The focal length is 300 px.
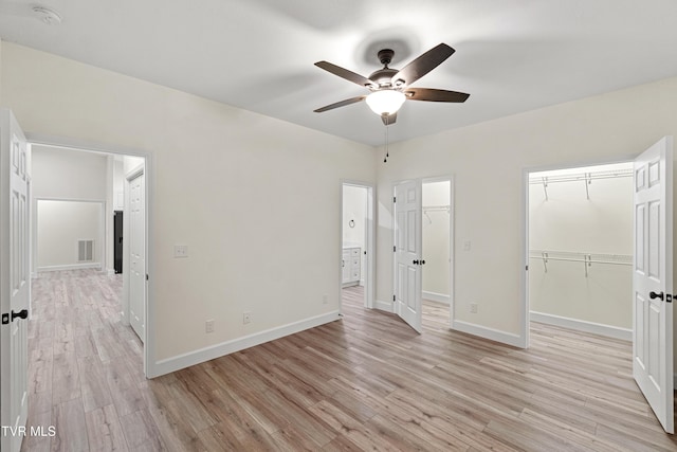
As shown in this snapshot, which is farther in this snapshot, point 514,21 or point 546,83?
point 546,83

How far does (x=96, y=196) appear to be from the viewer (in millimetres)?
8711

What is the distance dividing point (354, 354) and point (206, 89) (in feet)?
10.4

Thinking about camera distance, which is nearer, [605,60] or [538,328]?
[605,60]

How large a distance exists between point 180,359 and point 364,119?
3369 mm

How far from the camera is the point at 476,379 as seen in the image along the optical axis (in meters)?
2.82

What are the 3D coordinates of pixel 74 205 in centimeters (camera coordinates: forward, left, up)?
(916, 802, 61)

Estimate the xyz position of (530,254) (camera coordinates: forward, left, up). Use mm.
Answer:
(4586, -2921, -435)

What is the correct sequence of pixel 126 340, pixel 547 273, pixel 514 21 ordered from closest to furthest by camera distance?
pixel 514 21, pixel 126 340, pixel 547 273

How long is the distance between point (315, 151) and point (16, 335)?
3.40 m

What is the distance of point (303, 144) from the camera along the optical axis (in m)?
4.11

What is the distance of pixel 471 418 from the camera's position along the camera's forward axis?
2.25 metres

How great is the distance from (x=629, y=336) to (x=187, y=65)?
567 centimetres

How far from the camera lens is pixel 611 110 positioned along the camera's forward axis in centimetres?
299

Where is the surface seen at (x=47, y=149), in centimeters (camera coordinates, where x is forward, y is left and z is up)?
(801, 774, 202)

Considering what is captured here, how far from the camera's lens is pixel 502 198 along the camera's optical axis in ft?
12.2

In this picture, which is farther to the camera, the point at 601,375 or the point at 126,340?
the point at 126,340

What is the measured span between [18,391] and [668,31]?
4.83m

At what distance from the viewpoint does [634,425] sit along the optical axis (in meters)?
2.18

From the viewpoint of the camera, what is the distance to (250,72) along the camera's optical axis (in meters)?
2.63

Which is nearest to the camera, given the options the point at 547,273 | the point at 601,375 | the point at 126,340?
the point at 601,375

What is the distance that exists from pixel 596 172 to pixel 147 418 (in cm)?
563

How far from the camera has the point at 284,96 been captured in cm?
313
